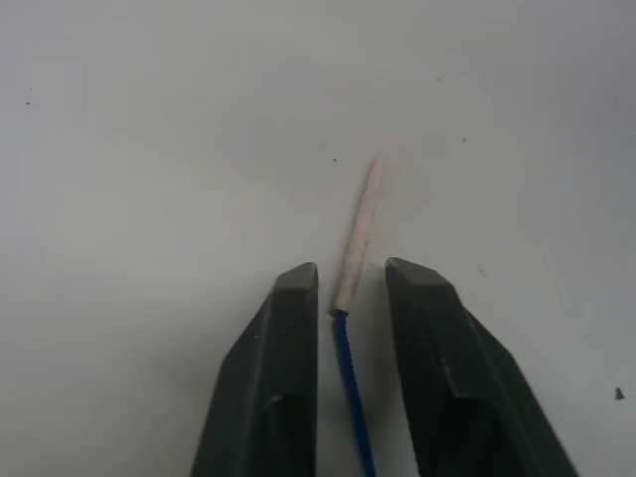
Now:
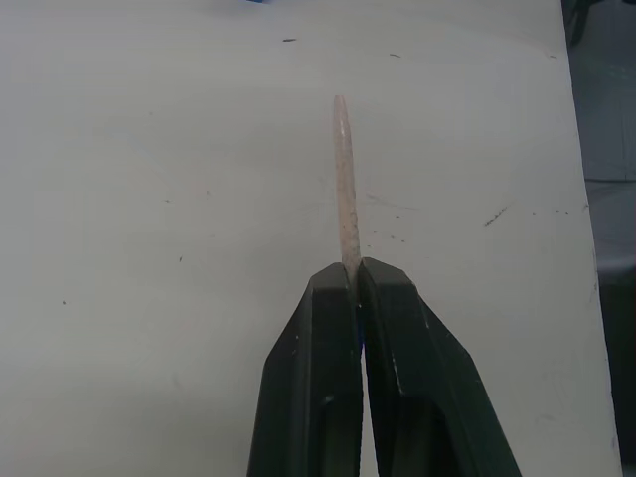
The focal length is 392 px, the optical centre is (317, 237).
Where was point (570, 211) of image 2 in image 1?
out of view
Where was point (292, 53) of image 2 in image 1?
out of view
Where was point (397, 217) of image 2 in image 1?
out of view
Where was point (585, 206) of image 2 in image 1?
out of view
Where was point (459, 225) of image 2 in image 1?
out of view
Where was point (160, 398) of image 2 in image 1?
[465, 266]
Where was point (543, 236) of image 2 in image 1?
out of view
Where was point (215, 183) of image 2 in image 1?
[487, 51]
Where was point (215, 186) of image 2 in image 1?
[487, 54]
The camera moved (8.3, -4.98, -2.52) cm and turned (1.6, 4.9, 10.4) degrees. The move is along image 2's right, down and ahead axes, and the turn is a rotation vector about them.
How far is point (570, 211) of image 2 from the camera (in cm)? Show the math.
Match in image 1: out of view, so can't triangulate
Depth ≈ 17.7 cm
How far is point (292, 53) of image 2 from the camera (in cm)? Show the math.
Match in image 1: out of view, so can't triangulate
Depth ≈ 22.2 cm
